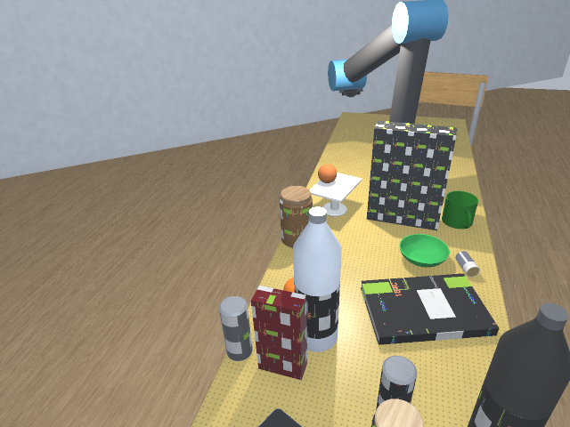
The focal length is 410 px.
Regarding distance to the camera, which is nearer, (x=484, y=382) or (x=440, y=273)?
(x=484, y=382)

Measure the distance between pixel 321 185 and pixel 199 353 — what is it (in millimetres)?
989

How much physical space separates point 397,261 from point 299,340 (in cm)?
44.5

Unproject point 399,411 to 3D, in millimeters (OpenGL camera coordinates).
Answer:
(160, -277, -579)

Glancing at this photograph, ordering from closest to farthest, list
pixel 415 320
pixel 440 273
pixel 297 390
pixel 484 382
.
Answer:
pixel 484 382, pixel 297 390, pixel 415 320, pixel 440 273

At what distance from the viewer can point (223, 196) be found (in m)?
2.878

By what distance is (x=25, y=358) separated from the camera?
1.779m

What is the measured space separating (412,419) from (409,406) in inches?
0.72

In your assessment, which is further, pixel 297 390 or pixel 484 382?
pixel 297 390

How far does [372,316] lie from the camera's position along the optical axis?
0.885m

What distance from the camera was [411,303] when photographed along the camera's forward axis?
2.989 ft

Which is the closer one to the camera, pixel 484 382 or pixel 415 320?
pixel 484 382

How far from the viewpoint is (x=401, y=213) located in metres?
1.182

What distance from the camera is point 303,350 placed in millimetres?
758

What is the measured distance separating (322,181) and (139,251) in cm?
152.9

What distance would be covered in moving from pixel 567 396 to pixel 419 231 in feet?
3.268

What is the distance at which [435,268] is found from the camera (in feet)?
3.411

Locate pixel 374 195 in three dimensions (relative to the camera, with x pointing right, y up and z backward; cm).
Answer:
(25.5, 5.2, -118.0)

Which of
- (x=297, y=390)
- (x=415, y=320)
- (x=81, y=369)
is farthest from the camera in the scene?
(x=81, y=369)

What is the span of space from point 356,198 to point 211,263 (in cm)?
117.4

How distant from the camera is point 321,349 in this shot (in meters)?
0.836

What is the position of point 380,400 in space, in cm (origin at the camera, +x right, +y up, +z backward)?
(15.7, -30.7, -67.9)

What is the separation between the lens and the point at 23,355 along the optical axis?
1795 millimetres
